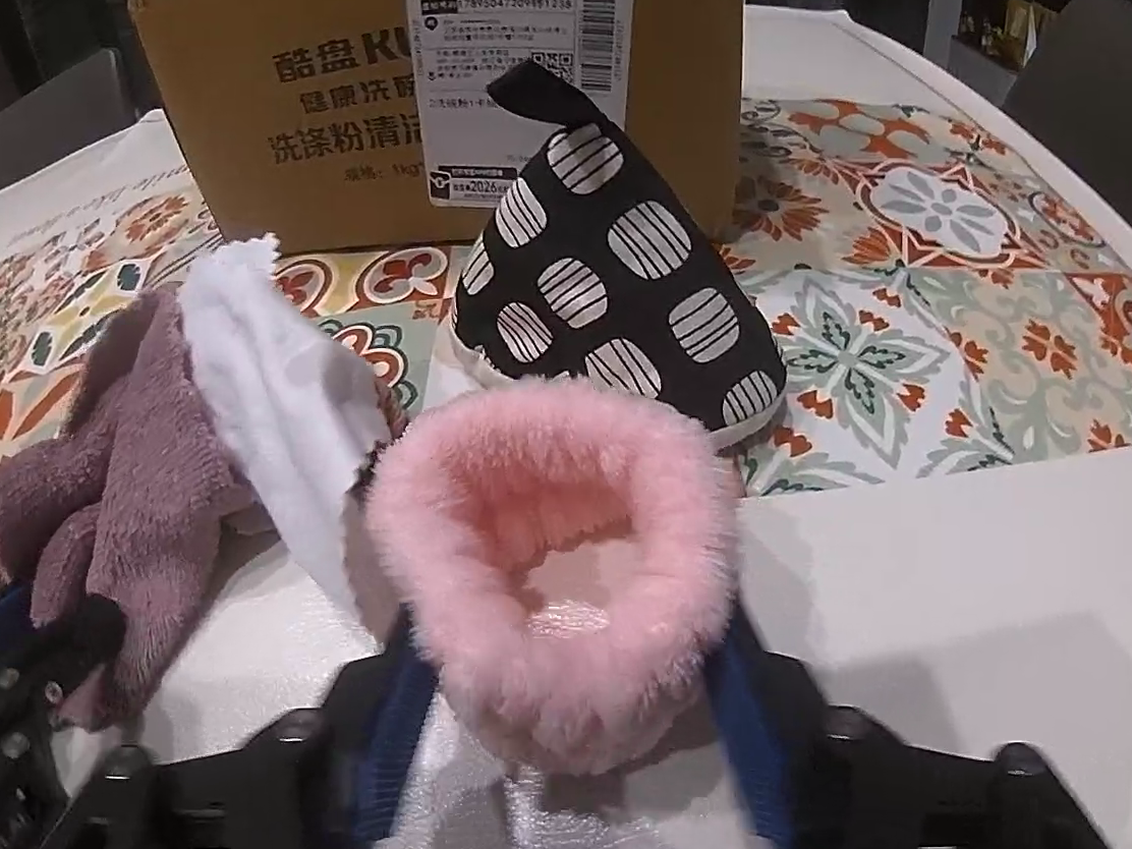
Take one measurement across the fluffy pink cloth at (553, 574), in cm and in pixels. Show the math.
Physical size ≈ 5.7 cm
Endpoints: (417, 635), (734, 495)
Apparent size = √((734 − 417)² + (635 − 495)²) = 347 px
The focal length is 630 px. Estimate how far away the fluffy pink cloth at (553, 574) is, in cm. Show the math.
Depth = focal length × physical size / apparent size = 630 × 5.7 / 347 = 10.3 cm
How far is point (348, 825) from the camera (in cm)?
6.4
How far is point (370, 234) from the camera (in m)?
0.242
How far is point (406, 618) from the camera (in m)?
0.101
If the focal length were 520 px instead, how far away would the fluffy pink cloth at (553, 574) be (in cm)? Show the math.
Depth = focal length × physical size / apparent size = 520 × 5.7 / 347 = 8.5 cm
